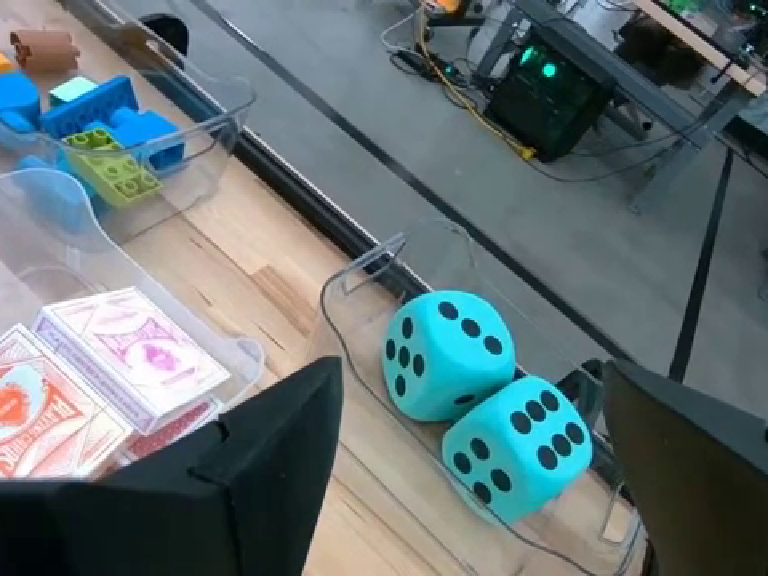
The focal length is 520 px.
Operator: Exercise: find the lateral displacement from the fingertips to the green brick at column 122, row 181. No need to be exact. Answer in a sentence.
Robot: Centering the tool tip on the green brick at column 122, row 181 calls for a sideways translation of 23 centimetres left.
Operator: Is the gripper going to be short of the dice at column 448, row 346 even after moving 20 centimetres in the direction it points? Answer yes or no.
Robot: Yes
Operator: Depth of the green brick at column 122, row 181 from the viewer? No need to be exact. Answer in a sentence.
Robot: Relative to the camera, the green brick at column 122, row 181 sits at a depth of 38 centimetres.
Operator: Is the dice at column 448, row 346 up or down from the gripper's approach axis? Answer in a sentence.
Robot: For pointing at the dice at column 448, row 346, the required vertical shift in gripper coordinates is down.
